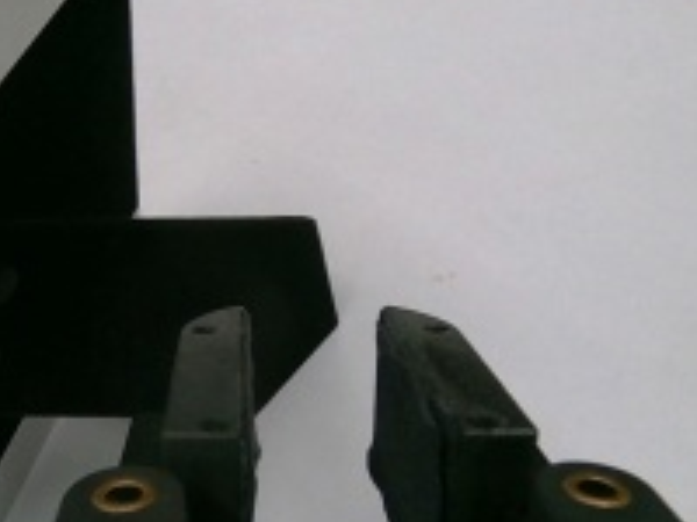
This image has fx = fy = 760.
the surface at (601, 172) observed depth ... 11.9 in.
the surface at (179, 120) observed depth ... 12.7 in.
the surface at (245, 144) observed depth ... 12.3 in.
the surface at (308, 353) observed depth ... 9.5 in.
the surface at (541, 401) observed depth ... 9.3 in.
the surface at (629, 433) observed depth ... 9.1 in.
